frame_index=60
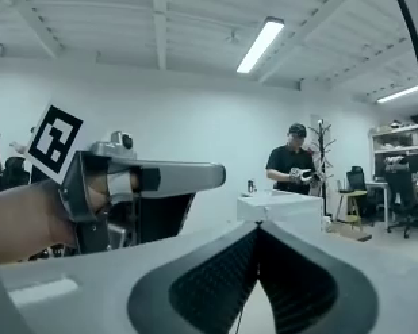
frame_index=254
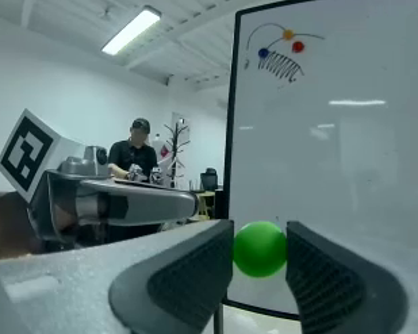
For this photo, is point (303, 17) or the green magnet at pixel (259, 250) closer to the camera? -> The green magnet at pixel (259, 250).
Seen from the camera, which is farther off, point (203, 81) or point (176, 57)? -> Point (203, 81).
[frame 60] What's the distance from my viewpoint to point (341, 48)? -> About 2.23 metres.
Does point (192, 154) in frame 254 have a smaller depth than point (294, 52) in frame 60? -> No.
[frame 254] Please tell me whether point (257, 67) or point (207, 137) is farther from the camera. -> Point (207, 137).
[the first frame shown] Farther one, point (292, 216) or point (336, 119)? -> Point (336, 119).
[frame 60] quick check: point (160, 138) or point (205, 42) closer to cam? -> Point (205, 42).
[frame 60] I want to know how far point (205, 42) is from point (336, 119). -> About 2.98 metres.
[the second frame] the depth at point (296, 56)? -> About 0.44 metres.
